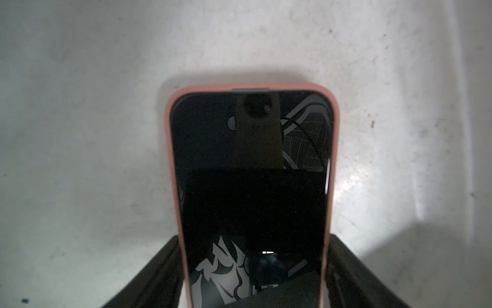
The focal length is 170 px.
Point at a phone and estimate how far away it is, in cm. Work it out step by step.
Position in the image: (246, 261)
Endpoints: (174, 196), (332, 194)
Size in pixels = sqrt((332 - 174)^2 + (196 - 194)^2) = 158 px
Real size: about 7.5 cm
Distance = focal length * real size / size in pixels = 170 * 7.5 / 158 = 8.1 cm
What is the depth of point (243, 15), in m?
0.070
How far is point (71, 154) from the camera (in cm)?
8.8
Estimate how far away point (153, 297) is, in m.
0.059
